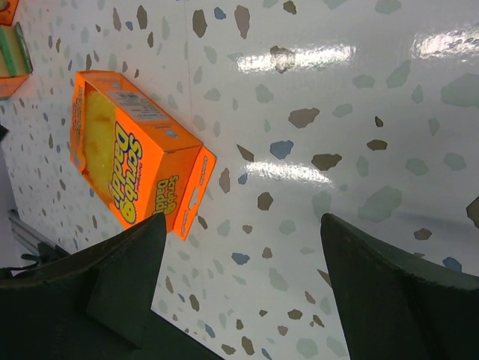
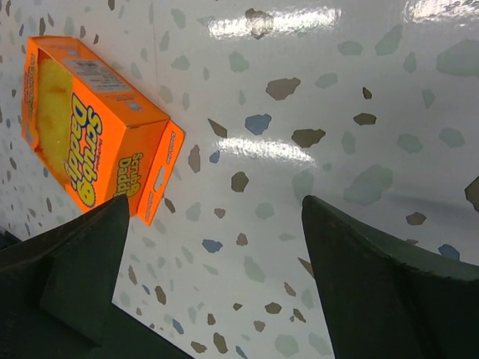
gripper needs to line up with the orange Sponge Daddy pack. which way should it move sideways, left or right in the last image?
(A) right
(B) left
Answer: (B) left
